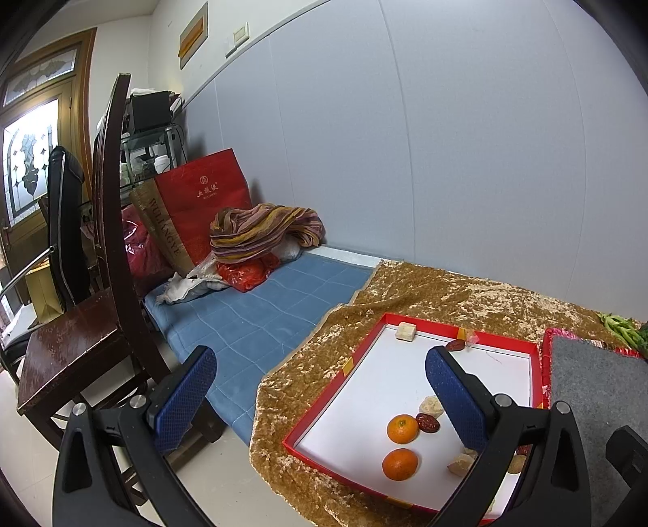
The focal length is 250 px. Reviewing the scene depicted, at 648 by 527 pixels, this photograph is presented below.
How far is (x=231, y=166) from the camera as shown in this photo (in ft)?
2.27

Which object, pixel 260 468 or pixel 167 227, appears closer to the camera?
pixel 260 468

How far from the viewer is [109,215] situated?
30.2cm

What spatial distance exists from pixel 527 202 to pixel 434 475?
468 mm

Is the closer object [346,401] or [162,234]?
[346,401]

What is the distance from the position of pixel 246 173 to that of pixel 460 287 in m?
0.79

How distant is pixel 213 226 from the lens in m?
0.57

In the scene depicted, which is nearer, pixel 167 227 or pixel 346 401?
pixel 346 401

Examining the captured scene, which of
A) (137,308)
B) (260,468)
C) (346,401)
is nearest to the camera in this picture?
(260,468)

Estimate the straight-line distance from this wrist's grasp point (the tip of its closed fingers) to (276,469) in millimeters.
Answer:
186

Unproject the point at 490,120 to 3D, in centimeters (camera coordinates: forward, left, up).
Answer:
(32.3, -31.2, 29.1)

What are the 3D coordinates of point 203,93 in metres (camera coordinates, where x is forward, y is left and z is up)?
(0.823, 0.538, 0.829)

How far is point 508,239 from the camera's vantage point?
15.78 inches

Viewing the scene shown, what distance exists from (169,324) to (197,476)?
53.6 cm

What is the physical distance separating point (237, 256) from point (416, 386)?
0.48 meters

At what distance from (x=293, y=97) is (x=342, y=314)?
0.60m

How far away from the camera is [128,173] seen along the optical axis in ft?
2.22

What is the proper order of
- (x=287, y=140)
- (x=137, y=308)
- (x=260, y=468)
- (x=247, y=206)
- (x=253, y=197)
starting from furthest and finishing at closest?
(x=253, y=197) > (x=247, y=206) > (x=287, y=140) > (x=137, y=308) > (x=260, y=468)

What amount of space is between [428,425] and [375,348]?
6.15 inches

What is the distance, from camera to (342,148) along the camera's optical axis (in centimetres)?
56.5

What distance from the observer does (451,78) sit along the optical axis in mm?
325

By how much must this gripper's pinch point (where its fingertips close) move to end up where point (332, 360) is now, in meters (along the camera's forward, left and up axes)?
(0.228, -0.015, -0.088)

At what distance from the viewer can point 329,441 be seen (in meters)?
0.24

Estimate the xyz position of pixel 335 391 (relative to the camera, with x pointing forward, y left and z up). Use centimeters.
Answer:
(29.4, -1.7, -14.3)

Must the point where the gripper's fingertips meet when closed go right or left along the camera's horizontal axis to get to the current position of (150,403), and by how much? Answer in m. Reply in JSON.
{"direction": "left", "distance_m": 0.059}

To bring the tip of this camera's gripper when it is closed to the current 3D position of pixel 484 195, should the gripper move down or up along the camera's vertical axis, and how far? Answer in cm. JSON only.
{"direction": "up", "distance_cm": 19.5}

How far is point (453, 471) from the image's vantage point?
0.17 meters
